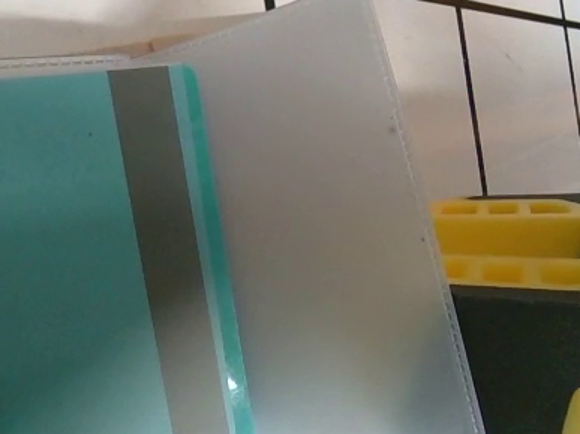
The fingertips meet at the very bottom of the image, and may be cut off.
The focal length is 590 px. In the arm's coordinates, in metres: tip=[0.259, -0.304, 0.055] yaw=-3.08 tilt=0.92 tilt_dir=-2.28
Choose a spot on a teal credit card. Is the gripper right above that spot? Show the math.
Teal credit card: at (30, 288)
Going straight down, the gripper lands at: (188, 394)
Offset right in the picture ≈ -0.031 m
Offset up in the picture ≈ 0.020 m
Picture right, in the arm's axes = (cos(yaw), sin(yaw)) = (cos(-3.08), sin(-3.08)) = (-0.998, -0.062)
Picture up, in the arm's axes = (-sin(yaw), cos(yaw)) = (0.062, -0.998)
Move = offset right × picture right + offset up × picture up = -0.031 × (-0.998, -0.062) + 0.020 × (0.062, -0.998) = (0.032, -0.018) m
Target = tip + move = (0.259, -0.304) + (0.032, -0.018) = (0.291, -0.322) m
Distance to move = √(0.032² + (-0.018)²) = 0.037 m
Lined up (within 0.02 m)? 0.037 ≥ 0.02, so no
